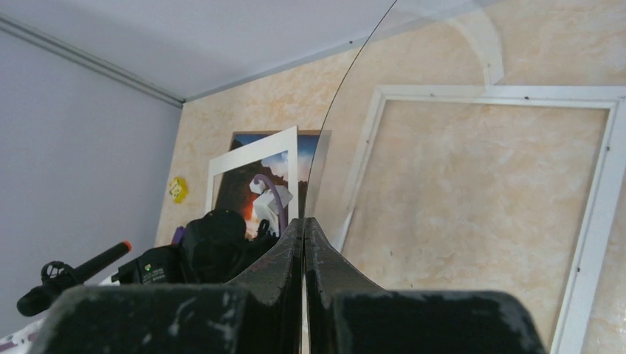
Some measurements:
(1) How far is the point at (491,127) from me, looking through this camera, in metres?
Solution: ~0.46 m.
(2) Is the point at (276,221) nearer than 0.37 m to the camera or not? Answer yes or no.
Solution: No.
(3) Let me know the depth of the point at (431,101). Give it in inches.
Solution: ~21 in.
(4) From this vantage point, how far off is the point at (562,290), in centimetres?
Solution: ~37 cm.
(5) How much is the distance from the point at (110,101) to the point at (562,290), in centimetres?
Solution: ~108 cm.
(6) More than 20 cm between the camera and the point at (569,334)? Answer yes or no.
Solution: Yes.
